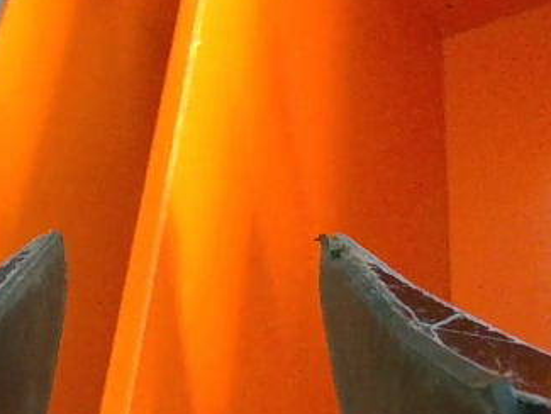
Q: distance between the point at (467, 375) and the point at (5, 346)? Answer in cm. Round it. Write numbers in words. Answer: Seven centimetres
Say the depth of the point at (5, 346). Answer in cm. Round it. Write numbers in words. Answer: Ten centimetres
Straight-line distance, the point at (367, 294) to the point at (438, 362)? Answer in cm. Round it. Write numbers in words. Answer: Three centimetres
